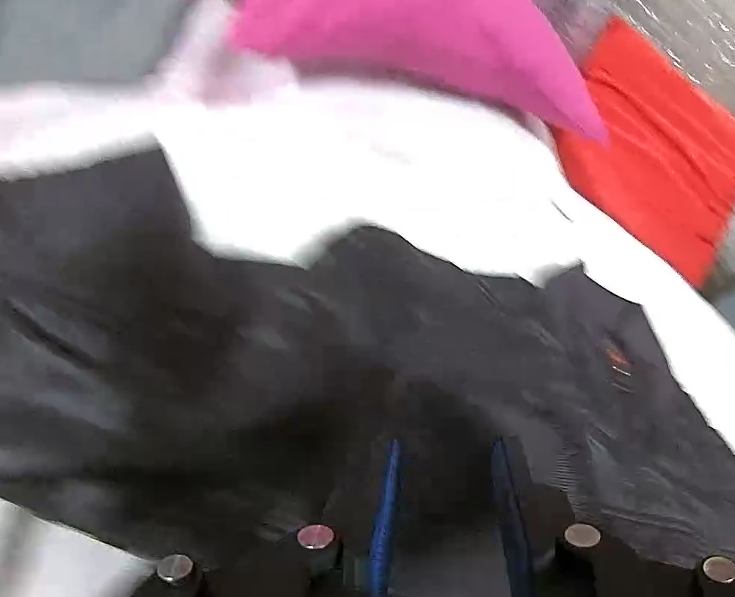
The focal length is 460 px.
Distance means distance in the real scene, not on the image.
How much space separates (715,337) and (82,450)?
0.726 metres

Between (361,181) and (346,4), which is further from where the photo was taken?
(361,181)

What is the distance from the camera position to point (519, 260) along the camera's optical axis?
41.4cm

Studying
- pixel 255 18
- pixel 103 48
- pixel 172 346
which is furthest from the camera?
pixel 103 48

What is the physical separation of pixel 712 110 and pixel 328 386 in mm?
868

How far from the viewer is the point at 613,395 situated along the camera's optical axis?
29.9cm

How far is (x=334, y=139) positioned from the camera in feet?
1.381

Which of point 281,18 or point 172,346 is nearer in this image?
point 172,346

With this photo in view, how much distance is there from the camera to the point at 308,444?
174 millimetres

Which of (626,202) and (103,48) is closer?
(103,48)

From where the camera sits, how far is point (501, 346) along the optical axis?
28.1 cm

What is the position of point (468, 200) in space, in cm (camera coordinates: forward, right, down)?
(43.9, 9.8, -9.8)

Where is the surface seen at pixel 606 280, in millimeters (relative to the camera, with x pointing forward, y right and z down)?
(462, 264, -23)

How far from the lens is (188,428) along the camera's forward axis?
14.6 centimetres

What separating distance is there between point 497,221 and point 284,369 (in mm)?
321

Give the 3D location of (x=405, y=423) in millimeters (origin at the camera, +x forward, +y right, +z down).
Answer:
(207, 17, 58)

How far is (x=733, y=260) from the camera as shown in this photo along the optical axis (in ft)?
2.604

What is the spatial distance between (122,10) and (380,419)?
0.411 m

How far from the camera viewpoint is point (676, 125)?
2.055 ft

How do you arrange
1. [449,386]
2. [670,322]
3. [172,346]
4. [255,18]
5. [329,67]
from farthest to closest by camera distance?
[670,322] → [329,67] → [255,18] → [449,386] → [172,346]

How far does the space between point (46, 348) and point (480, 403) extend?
0.690 ft

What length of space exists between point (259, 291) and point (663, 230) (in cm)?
67.9

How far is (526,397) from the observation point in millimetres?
265
